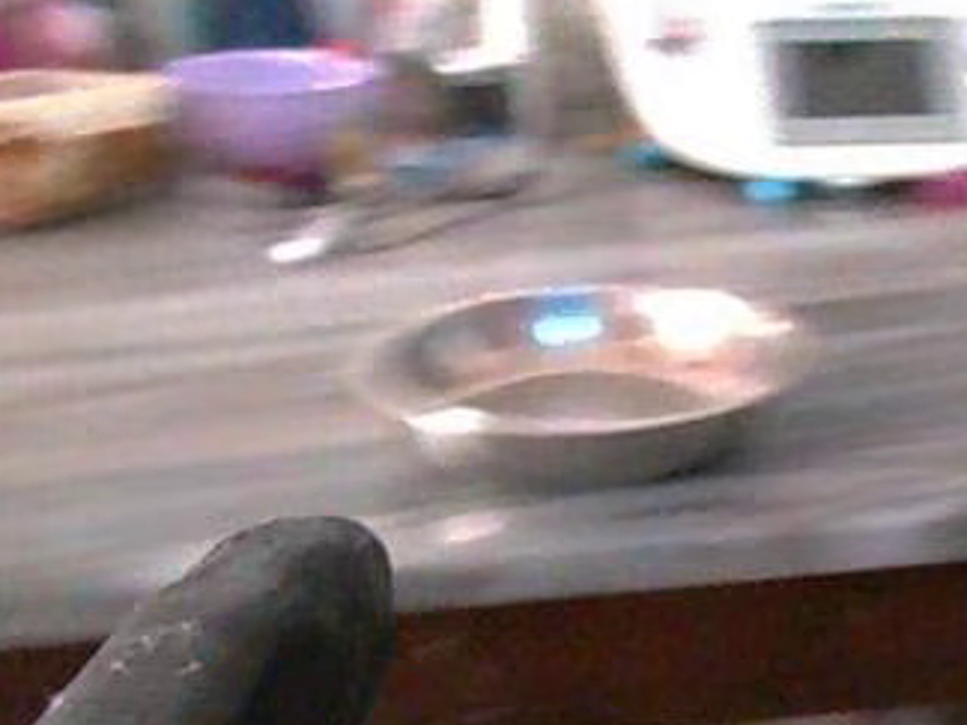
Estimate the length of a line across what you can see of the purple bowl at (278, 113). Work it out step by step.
Actual span ~ 11.7 cm
Edge pixels: (180, 113), (371, 113)
Span in the image = 371 - 180 = 191 px
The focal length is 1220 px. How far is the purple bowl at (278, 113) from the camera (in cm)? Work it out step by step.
Distance from the camera = focal length * actual span / span in the image = 1220 * 11.7 / 191 = 74.7 cm
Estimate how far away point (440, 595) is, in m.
0.34
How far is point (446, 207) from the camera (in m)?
0.72
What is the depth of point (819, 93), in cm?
71.1
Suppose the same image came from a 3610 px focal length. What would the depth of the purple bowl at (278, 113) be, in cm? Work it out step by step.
Distance from the camera = focal length * actual span / span in the image = 3610 * 11.7 / 191 = 221.1 cm
